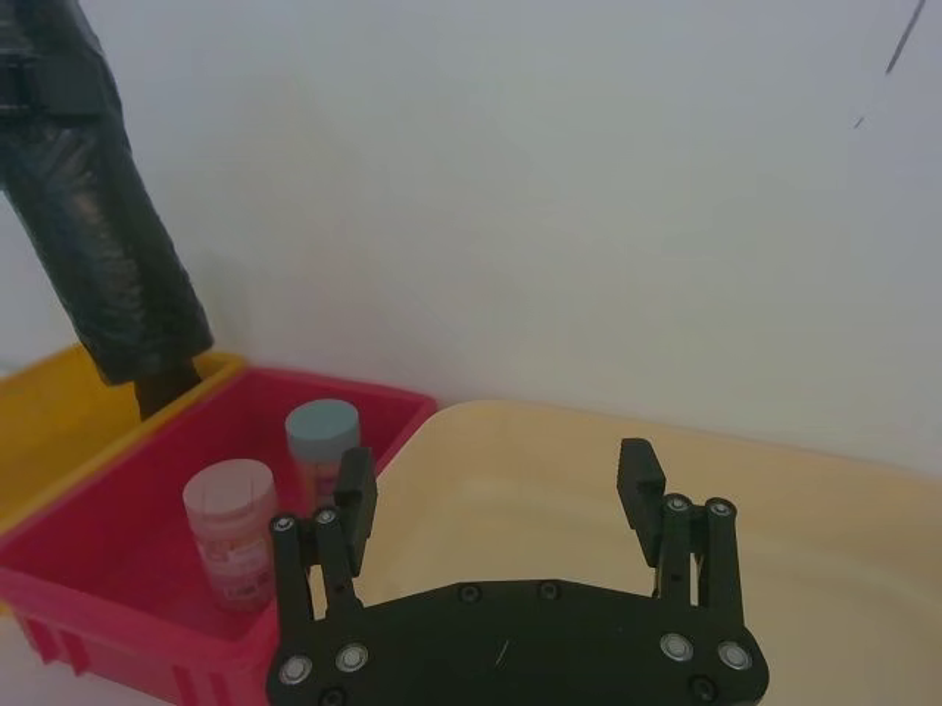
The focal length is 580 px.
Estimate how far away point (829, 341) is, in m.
0.347
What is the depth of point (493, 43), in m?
0.341
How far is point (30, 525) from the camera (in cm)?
32.2
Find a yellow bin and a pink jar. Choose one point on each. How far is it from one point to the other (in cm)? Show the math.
Yellow bin: at (66, 422), depth ≈ 51.8 cm
Pink jar: at (230, 499), depth ≈ 32.4 cm
Offset in the image plane ≈ 23.2 cm
Depth offset = 51.8 - 32.4 = 19.4 cm
Distance = √(offset in the image plane² + depth offset²) = √(23.2² + 19.4²) = 30.2 cm
